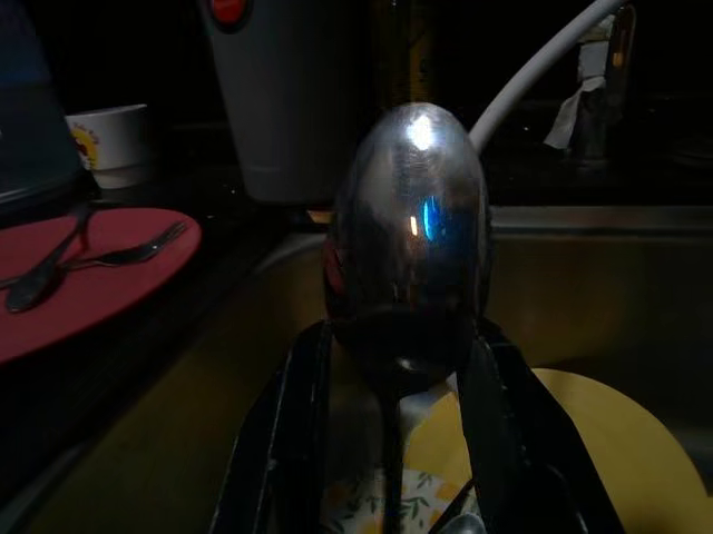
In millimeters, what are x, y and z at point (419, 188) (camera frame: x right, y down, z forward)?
(13, -15, 92)

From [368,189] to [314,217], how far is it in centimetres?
29.6

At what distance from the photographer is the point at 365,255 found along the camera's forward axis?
9.6cm

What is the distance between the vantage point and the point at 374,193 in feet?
0.32

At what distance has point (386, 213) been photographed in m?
0.09

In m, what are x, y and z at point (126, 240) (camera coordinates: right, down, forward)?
(-0.162, -0.013, 0.312)

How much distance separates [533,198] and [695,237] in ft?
0.36

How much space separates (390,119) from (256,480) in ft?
0.26

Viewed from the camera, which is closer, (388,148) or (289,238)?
(388,148)

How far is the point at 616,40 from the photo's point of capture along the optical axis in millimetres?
302

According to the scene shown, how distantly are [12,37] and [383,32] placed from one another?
1.262 ft

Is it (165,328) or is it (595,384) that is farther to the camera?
(595,384)

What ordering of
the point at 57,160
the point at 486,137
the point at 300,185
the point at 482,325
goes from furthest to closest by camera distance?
the point at 57,160, the point at 300,185, the point at 486,137, the point at 482,325

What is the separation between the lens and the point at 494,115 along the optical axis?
0.24 meters

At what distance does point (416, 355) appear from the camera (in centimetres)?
9.1

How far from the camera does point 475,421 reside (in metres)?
0.09

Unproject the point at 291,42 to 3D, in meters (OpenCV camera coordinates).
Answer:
(-0.048, -0.154, 0.318)

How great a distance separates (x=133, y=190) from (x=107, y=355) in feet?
0.96

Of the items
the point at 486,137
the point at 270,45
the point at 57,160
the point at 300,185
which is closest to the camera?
the point at 486,137

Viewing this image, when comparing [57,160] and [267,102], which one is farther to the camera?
[57,160]

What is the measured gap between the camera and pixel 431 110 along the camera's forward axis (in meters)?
0.10

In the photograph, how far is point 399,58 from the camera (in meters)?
0.35

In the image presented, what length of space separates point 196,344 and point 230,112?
196 millimetres
